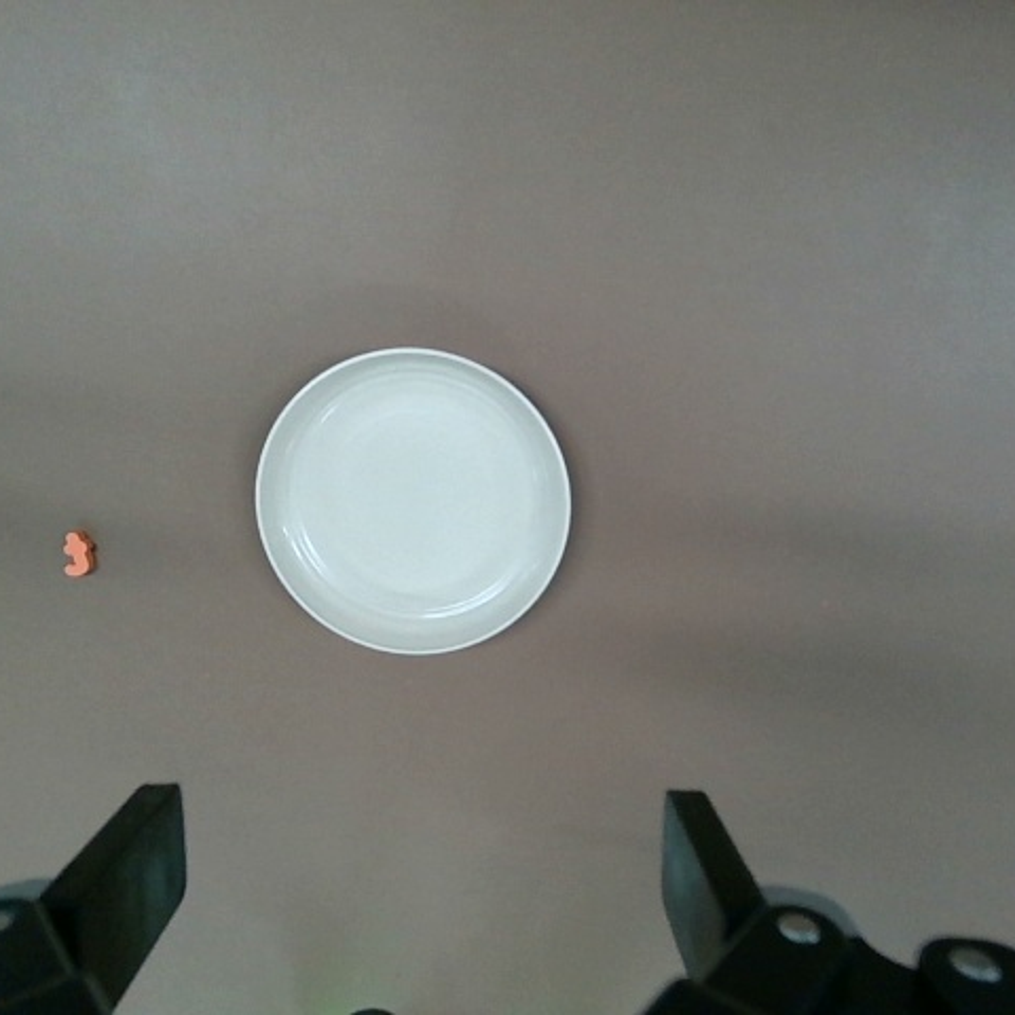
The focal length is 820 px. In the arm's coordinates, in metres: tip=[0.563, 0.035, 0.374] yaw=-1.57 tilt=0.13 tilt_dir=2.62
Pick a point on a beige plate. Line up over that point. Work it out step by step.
Beige plate: at (413, 504)
Spot straight below the gripper: (498, 474)
Gap right in the picture ≈ -0.056 m
Gap up in the picture ≈ -0.020 m
Picture right, in the arm's axes = (cos(yaw), sin(yaw)) = (cos(-1.57), sin(-1.57)) = (0.001, -1.000)
Picture up, in the arm's axes = (-sin(yaw), cos(yaw)) = (1.000, 0.001)
Move = gap right × picture right + gap up × picture up = -0.056 × (0.001, -1.000) + (-0.020) × (1.000, 0.001) = (-0.020, 0.056) m
New position = tip + move = (0.563, 0.035) + (-0.020, 0.056) = (0.543, 0.091) m
Distance to move = √((-0.020)² + 0.056²) = 0.059 m
Lined up before moving (within 0.02 m)? 0.059 ≥ 0.02, so no
